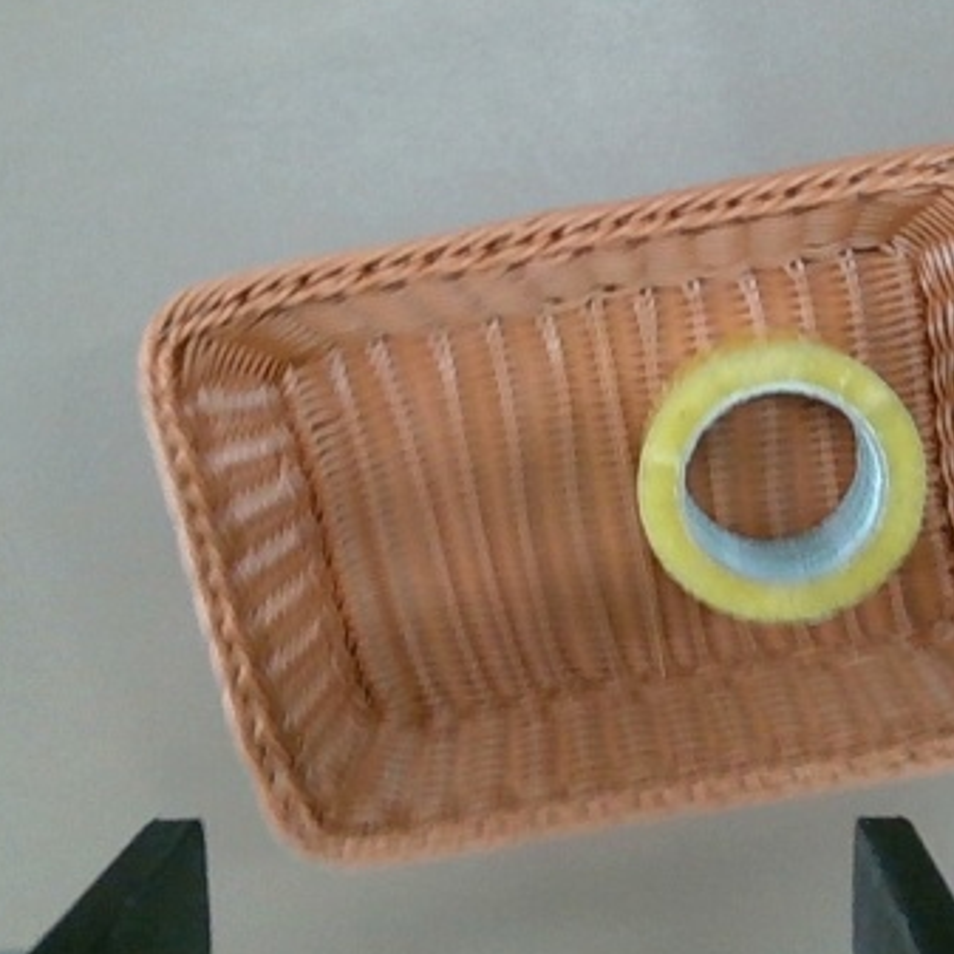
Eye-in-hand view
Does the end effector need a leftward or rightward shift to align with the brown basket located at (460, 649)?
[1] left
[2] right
1
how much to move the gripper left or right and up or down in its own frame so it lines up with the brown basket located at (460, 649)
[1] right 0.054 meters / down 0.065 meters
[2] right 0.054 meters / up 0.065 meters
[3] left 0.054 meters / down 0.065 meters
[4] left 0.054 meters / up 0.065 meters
3
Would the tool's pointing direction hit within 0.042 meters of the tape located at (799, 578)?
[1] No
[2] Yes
1
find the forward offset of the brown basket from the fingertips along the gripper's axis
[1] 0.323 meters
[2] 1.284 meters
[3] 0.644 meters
1
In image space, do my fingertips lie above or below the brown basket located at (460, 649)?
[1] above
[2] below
2
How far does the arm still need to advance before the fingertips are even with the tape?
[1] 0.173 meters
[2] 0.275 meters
2
